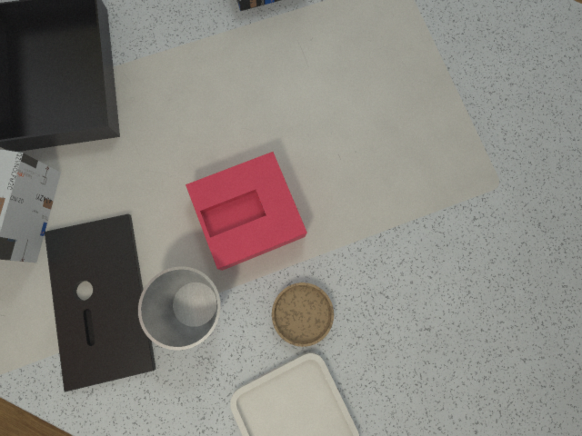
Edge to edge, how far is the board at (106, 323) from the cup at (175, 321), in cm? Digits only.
2.8
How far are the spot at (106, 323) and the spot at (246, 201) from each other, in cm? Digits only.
22.1
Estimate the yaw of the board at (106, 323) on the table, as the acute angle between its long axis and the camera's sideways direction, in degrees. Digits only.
77
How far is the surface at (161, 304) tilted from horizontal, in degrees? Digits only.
80
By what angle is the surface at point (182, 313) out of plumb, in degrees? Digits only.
90
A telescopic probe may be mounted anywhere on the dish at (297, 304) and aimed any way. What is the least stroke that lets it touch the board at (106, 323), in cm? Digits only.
14.7
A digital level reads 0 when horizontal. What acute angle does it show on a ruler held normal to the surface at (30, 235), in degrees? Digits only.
0
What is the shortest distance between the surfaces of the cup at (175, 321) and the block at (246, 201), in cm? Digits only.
1.6
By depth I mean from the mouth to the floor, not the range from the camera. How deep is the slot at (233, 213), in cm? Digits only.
1.4
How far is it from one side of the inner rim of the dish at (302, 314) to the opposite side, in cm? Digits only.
6.9
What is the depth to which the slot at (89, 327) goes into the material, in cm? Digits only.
0.8
